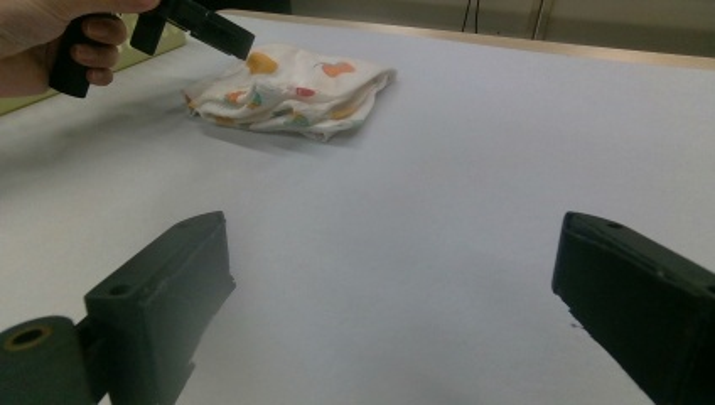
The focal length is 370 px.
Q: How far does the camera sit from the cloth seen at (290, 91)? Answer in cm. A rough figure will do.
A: Roughly 26 centimeters
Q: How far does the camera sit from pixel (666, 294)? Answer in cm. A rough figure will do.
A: Roughly 6 centimeters
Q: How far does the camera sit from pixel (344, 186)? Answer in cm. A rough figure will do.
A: Roughly 23 centimeters
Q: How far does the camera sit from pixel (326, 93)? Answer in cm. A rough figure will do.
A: Roughly 28 centimeters
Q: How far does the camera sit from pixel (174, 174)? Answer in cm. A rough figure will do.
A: Roughly 25 centimeters
